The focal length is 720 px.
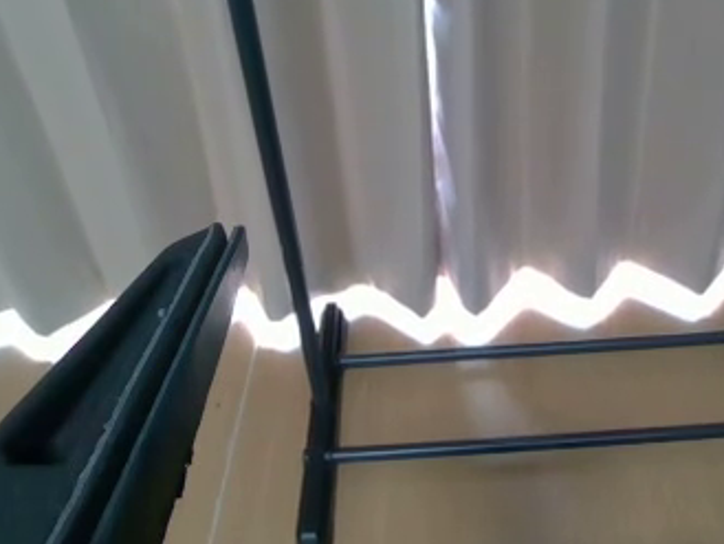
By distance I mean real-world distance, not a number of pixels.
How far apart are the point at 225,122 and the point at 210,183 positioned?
12.3 centimetres

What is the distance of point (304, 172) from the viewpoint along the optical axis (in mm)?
993

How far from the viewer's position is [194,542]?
0.911m

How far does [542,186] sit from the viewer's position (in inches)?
38.51

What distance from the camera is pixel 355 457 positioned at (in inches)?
36.98

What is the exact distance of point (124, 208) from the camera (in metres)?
1.057

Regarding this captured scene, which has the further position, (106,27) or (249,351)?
(249,351)

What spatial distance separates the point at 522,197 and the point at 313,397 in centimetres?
40.0

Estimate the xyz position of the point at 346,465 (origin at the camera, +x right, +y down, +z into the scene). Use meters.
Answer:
(-0.019, 0.255, 0.959)

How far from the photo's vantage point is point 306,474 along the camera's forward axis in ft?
3.027

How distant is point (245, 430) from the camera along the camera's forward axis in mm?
1032

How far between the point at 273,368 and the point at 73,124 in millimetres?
434

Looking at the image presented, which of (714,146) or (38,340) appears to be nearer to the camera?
(714,146)

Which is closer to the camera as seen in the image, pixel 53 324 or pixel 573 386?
pixel 573 386

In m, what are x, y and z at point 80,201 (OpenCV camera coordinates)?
(-0.399, -0.102, 1.083)

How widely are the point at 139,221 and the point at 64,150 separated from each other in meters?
0.132

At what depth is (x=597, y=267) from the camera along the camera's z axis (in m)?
1.048

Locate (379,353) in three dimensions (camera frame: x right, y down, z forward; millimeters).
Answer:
(28, 121, 1082)

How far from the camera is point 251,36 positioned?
26.40 inches

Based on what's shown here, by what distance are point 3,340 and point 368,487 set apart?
2.238ft

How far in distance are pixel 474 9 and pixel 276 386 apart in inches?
23.53
